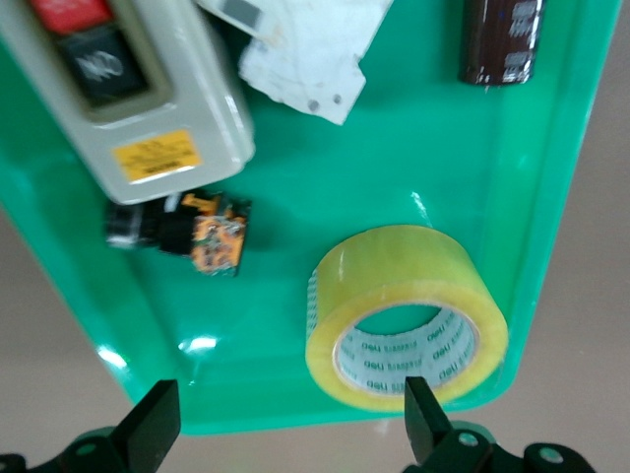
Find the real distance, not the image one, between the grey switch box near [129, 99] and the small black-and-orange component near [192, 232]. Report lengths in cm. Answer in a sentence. The grey switch box near [129, 99] and the small black-and-orange component near [192, 232] are 7.4 centimetres apart.
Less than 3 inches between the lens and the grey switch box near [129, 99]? no
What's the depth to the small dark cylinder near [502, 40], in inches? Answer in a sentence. The camera is separated from the small dark cylinder near [502, 40] by 5.5 inches.
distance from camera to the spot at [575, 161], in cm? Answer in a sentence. Relative to the camera, the spot at [575, 161] sits at a depth of 16.8 centimetres.
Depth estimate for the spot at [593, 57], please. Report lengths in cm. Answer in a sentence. The camera is separated from the spot at [593, 57] by 14.6 centimetres.
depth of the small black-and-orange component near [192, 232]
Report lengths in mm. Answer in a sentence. From where the picture was taken, the small black-and-orange component near [192, 232] is about 187 millimetres away.
